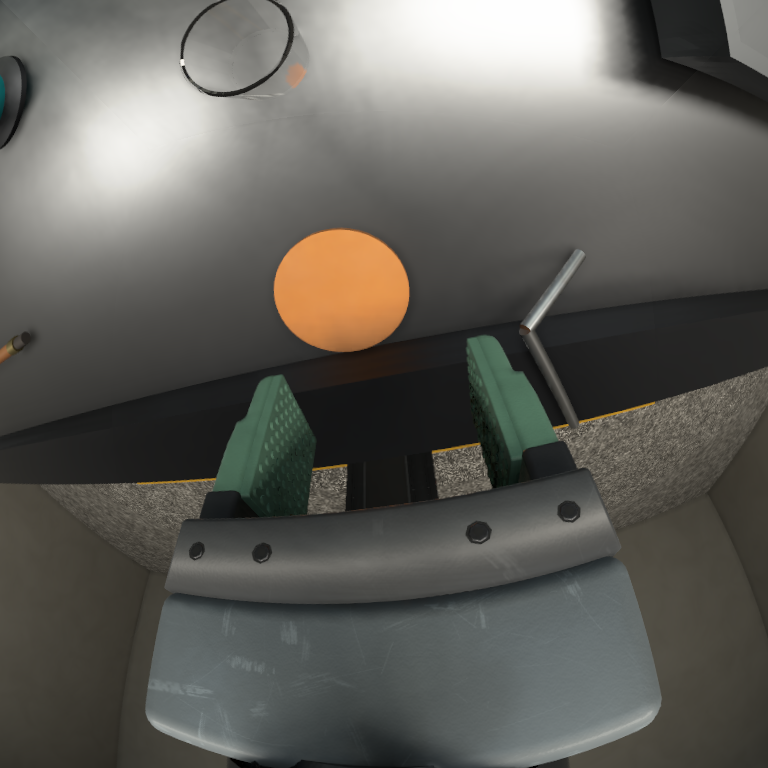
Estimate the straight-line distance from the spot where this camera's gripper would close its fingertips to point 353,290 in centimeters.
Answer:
12.5

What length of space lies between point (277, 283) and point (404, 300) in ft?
0.295

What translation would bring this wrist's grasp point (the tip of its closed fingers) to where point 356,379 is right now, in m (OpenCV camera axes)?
(-0.019, -0.007, 0.112)

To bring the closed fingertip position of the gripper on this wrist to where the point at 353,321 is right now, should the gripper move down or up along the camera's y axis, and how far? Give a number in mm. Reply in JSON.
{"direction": "up", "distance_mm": 50}

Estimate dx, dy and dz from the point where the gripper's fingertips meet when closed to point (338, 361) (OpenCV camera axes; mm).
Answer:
(-35, -21, 134)

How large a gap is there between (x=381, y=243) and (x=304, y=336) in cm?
9.1

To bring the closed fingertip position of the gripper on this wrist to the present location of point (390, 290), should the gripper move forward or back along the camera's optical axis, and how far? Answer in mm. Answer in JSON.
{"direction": "forward", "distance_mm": 103}

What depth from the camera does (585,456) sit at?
1765 mm

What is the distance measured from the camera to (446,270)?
0.759 ft

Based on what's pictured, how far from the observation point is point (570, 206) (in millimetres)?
197

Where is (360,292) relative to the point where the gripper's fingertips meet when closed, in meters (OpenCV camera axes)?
(-0.016, -0.067, 0.103)

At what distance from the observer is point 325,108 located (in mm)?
158

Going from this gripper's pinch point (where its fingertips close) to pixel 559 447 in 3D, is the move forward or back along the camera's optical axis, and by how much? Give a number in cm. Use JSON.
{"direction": "back", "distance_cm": 5.9}

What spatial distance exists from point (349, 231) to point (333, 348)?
0.092 metres

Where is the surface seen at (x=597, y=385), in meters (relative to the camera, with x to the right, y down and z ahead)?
(0.177, 0.001, 0.251)

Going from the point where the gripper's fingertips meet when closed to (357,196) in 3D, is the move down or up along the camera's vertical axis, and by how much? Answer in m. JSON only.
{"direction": "up", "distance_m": 0.122}

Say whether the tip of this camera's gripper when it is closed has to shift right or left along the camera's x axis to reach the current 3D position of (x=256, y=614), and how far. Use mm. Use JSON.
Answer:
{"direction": "left", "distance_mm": 23}

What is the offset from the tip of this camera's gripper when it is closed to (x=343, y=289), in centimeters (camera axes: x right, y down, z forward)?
(-2.7, -6.9, 10.1)

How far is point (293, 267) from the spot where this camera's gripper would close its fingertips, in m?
0.136

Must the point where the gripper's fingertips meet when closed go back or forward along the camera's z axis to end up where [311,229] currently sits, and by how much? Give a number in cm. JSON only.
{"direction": "forward", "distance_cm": 7.8}
